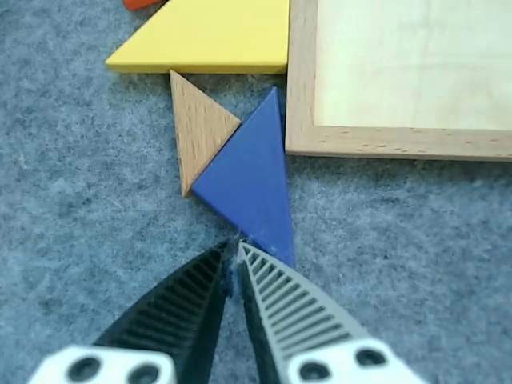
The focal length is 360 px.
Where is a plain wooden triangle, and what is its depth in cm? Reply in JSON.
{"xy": [205, 126], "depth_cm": 13.0}
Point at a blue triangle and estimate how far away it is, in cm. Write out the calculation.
Location: (242, 183)
Opposite edges: (192, 187), (285, 176)
Span in the image = √((285 - 192)² + (187 - 176)²) = 94 px
Actual span ≈ 3.3 cm
Distance = focal length · actual span / span in the image = 360 · 3.3 / 94 = 12.6 cm
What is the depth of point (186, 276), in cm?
10.8
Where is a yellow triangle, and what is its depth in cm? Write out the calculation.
Location: (193, 36)
Opposite edges: (131, 36), (287, 36)
Span in the image = 287 - 131 = 156 px
Actual span ≈ 5.8 cm
Distance = focal length · actual span / span in the image = 360 · 5.8 / 156 = 13.4 cm
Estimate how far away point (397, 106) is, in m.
0.129
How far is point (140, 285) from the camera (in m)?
0.136
